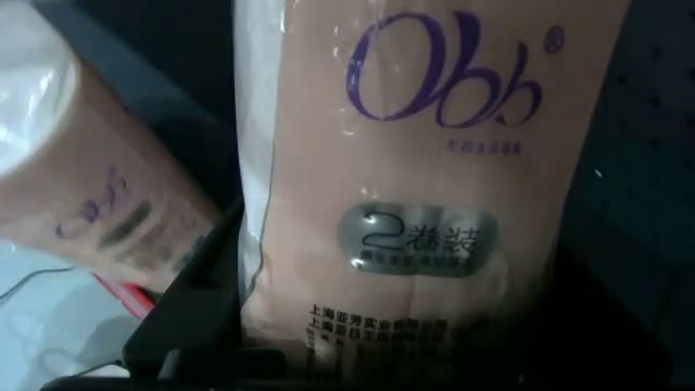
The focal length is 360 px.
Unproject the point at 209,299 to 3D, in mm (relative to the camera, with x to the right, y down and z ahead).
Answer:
(-32, 24, 82)

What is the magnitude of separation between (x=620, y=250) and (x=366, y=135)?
0.355 m

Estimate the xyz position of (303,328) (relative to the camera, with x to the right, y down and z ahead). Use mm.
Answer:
(-10, 28, 77)

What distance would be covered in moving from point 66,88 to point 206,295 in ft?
0.241

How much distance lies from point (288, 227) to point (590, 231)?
34.5 centimetres

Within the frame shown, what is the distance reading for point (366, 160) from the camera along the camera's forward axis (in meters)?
0.068

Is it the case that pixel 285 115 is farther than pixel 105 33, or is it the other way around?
pixel 105 33

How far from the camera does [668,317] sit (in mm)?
303

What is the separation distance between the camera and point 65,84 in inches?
3.99

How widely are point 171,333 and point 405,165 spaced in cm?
5.8

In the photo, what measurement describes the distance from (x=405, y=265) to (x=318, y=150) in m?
0.027

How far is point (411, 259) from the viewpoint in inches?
2.72

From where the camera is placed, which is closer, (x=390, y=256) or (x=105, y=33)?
(x=390, y=256)

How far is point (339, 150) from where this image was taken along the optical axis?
6.7cm

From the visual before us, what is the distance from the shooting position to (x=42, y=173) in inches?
4.22

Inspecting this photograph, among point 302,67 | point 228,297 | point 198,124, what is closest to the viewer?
point 302,67

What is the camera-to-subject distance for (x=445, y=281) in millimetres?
71

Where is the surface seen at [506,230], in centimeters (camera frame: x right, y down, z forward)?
(3.0, 0.7, 6.9)

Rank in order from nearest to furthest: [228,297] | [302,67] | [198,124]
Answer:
[302,67] < [228,297] < [198,124]

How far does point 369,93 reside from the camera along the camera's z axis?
0.060 meters

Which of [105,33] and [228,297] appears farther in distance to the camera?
[105,33]

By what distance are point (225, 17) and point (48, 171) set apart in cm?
32.6

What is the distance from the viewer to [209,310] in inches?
3.15
